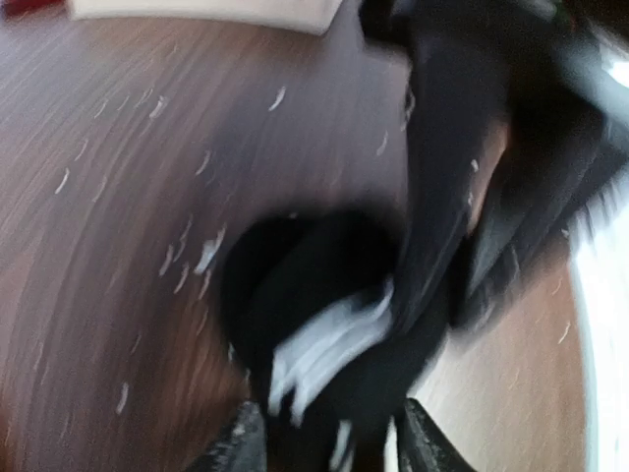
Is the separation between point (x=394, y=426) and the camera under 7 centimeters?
Nope
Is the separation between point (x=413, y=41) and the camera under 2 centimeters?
Nope
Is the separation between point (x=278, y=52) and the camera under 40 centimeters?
Yep
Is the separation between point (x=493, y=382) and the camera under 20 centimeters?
Yep
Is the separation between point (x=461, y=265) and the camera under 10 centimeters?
Yep
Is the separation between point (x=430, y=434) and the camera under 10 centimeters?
Yep
